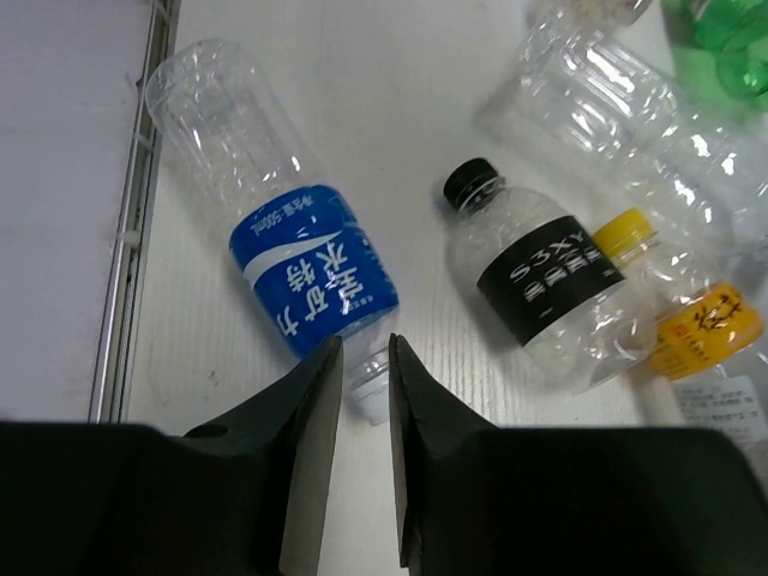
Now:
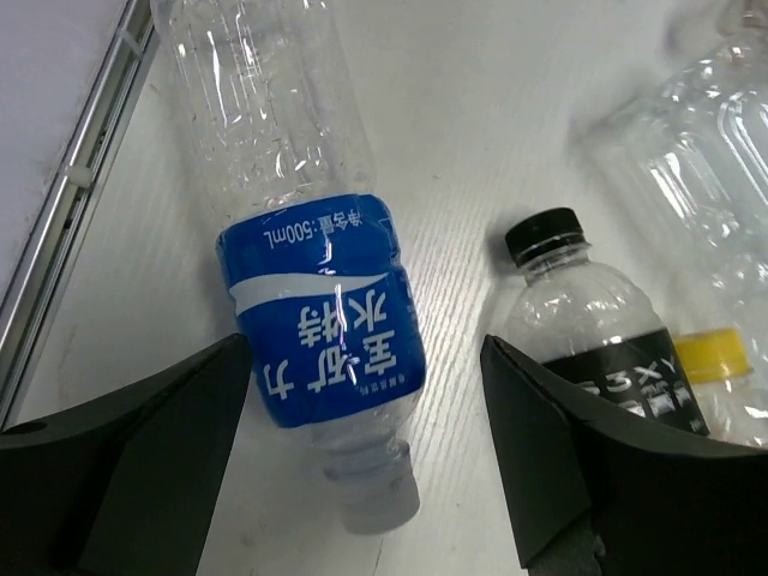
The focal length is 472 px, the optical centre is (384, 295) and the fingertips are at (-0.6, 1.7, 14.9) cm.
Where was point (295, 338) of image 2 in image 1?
[288, 289]
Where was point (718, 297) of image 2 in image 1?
[630, 194]
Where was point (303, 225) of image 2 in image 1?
[273, 214]
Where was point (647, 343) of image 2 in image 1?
[556, 227]
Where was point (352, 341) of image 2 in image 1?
[325, 280]
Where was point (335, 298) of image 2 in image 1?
[307, 254]
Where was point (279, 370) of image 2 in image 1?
[285, 315]
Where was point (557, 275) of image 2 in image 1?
[484, 204]
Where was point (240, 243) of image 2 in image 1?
[239, 238]
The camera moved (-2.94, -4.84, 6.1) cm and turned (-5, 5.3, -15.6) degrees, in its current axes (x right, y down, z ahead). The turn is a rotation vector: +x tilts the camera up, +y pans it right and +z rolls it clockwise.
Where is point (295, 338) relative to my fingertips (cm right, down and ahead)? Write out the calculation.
Match in image 1: (288, 289)
Lens distortion: small
Corrected for the turn = (288, 289) rotated by (5, -5.3, 15.6) degrees = (252, 215)
Disparity in y = 215 - 338 = -123 px
Pixels from centre = 215 - 295 = -80 px
Depth = (focal length * move down - pixels from centre * move ahead) / disparity = (472 * (-4.84) - (-80) * 6.1) / (-123) = (-2284.48 - (-488)) / (-123) = -1796.48 / (-123) = 14.6 cm
Right of the camera = (x - centre x) * depth / focal length = (295 - 384) * 14.6 / 472 = -2.8 cm
Down from the camera = (y - centre y) * depth / focal length = (338 - 295) * 14.6 / 472 = 1.3 cm
Offset = (right, down, depth) - fingertips = (-2.8, 1.3, 14.6) - (-0.6, 1.7, 14.9) = (-2.2, -0.4, -0.3) cm
If I closed now, would that point be between the fingertips? maybe
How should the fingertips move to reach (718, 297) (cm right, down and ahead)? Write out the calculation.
Match in image 1: (630, 194)
Lens distortion: small
Corrected for the turn = (630, 194) rotated by (5, -5.3, 15.6) degrees = (603, 219)
Disparity in x = 603 - 718 = -115 px
Pixels from centre = 603 - 384 = 219 px
Depth = (focal length * move right - pixels from centre * move ahead) / disparity = (472 * (-2.94) - 219 * 6.1) / (-115) = (-1387.68 - 1335.9) / (-115) = -2723.58 / (-115) = 23.7 cm
Right of the camera ~ 17.0 cm
Down from the camera ~ 0.1 cm
Offset = (right, down, depth) - fingertips = (17.0, 0.1, 23.7) - (-0.6, 1.7, 14.9) = (17.6, -1.6, 8.8) cm
If I closed now, would that point be between the fingertips? no
